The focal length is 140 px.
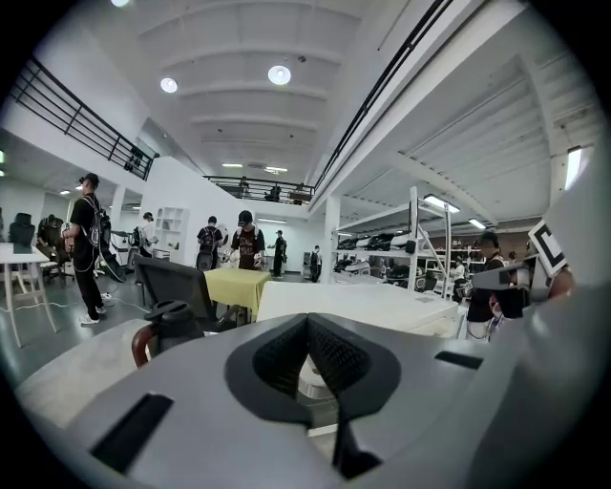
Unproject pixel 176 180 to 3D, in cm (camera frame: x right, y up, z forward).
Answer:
(-369.5, 181.5, 310.2)

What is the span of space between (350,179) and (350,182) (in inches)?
5.83

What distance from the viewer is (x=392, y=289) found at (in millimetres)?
379

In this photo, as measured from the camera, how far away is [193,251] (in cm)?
326.3

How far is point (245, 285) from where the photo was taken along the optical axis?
132.0cm

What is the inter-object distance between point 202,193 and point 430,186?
550.2 cm

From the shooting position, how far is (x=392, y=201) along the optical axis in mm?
3560

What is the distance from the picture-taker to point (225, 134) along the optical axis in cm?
478.4

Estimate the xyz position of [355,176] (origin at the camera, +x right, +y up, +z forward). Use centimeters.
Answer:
(80.4, 110.3, 213.6)

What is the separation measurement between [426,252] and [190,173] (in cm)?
532.2

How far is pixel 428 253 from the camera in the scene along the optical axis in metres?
1.109

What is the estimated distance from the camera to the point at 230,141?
5233 mm

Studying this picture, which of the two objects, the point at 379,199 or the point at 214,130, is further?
the point at 214,130

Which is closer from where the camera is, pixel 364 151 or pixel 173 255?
pixel 364 151

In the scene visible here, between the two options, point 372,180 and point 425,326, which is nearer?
point 425,326

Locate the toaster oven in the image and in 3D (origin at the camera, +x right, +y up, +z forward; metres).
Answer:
(368, 304), at (0.123, -0.119, 0.262)

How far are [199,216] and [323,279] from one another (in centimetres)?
358.2

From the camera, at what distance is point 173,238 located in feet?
10.120
